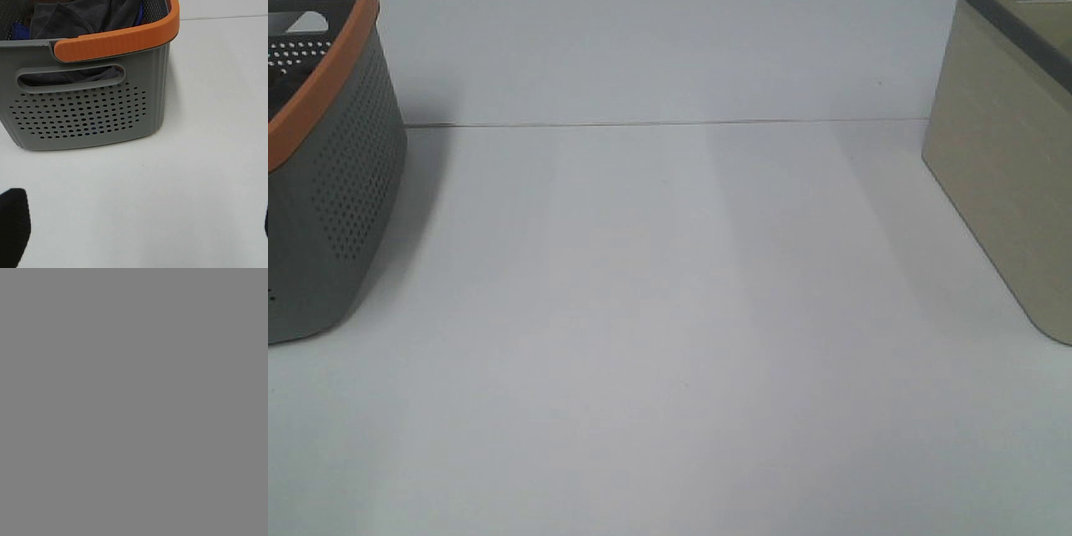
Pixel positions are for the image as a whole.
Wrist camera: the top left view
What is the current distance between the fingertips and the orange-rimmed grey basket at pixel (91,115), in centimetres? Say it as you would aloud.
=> Twenty-nine centimetres.
